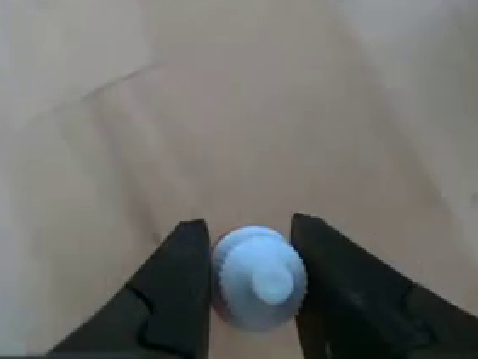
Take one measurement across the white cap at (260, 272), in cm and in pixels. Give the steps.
True size ~ 1.7 cm
Opposite edges: (260, 227), (260, 330)
Size in the image = 330 - 227 = 103 px
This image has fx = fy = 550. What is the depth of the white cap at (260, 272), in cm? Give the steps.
Depth = focal length * true size / size in the image = 550 * 1.7 / 103 = 9.1 cm
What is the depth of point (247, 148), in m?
0.13
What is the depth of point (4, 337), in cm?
12.4
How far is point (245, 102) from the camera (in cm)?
13.6
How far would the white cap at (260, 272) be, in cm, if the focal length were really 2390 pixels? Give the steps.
Depth = focal length * true size / size in the image = 2390 * 1.7 / 103 = 39.4 cm
